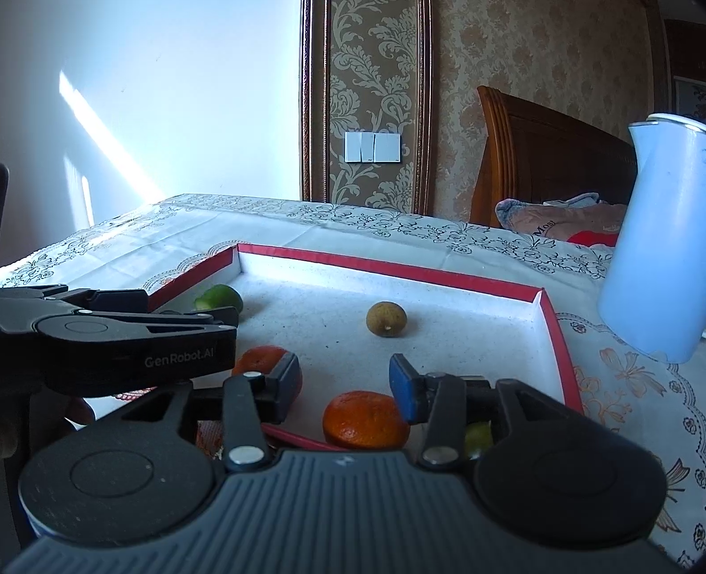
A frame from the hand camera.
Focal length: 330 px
Operator: How far does the camera sit from the spot at pixel (306, 520)?
Robot: 4.1 centimetres.
Operator: how far the spot at pixel (255, 31) from the spot at pixel (306, 520)
Robot: 103.1 centimetres.
Operator: Find the distance between the spot at pixel (552, 97) and the camera.
Robot: 111.0 centimetres.
